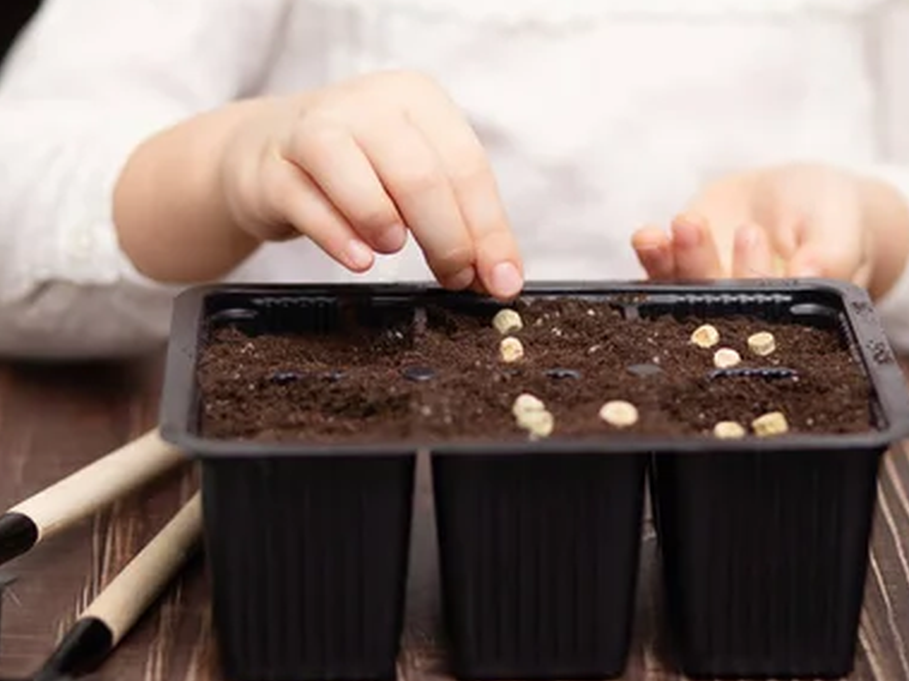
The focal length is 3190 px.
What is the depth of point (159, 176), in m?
0.996
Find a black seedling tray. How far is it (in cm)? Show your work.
Location: (536, 511)
Edge pixels: (205, 511), (874, 511)
Apparent span = 874 - 205 = 669 px
True span ~ 16.5 cm
Distance = focal length * true span / apparent span = 3190 * 16.5 / 669 = 78.7 cm
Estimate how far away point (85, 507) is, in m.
0.871
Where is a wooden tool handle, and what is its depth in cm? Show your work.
Location: (99, 485)
Edge pixels: (29, 519), (173, 447)
Apparent span = sqrt((173 - 29)**2 + (519 - 447)**2) = 161 px
True span ~ 4.4 cm
Distance = focal length * true span / apparent span = 3190 * 4.4 / 161 = 87.2 cm
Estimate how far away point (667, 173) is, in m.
1.130
